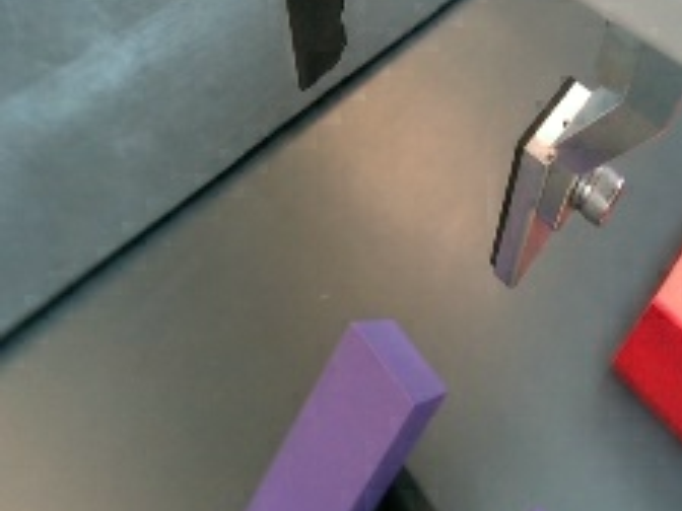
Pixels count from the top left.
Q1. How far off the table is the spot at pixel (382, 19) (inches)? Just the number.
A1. 0.7

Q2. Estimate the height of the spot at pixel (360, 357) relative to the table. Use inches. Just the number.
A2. 3.6

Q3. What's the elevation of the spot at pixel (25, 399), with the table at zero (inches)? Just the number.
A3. 0.0

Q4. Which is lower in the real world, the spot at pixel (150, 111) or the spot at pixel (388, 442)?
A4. spot at pixel (150, 111)

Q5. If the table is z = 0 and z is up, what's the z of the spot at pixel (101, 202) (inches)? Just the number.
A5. 0.9

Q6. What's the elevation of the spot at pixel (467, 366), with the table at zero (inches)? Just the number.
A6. 0.0

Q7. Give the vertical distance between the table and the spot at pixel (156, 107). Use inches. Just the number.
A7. 1.5

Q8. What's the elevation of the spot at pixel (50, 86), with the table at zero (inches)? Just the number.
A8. 2.3

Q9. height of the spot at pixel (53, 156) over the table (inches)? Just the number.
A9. 1.7

